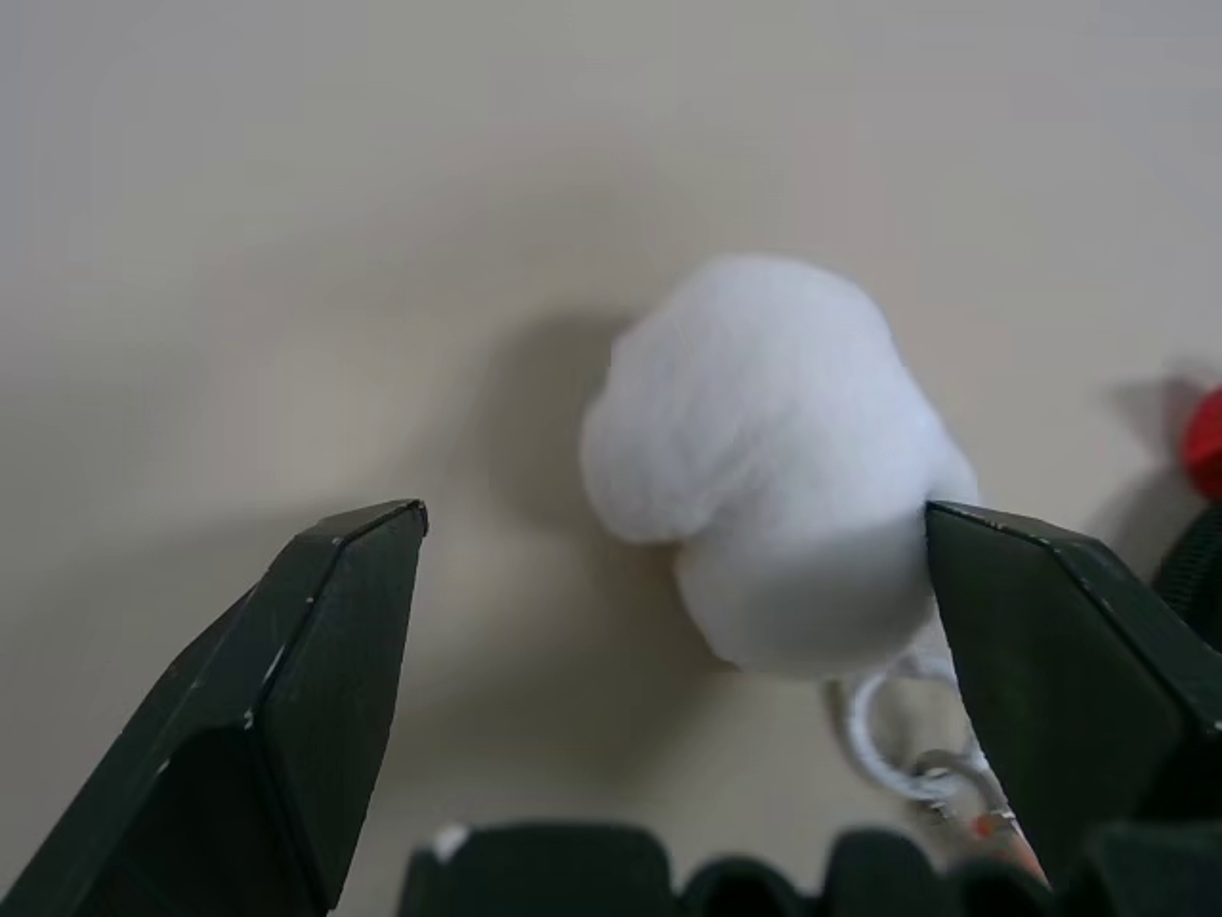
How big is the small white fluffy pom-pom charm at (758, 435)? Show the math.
Physical size ~ 5.6 cm
Opposite edges: (653, 313), (921, 624)
Size in pixels = sqrt((921 - 653)**2 + (624 - 313)**2) = 411 px
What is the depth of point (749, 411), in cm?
9.3
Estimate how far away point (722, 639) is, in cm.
10.8
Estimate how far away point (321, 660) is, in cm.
6.7
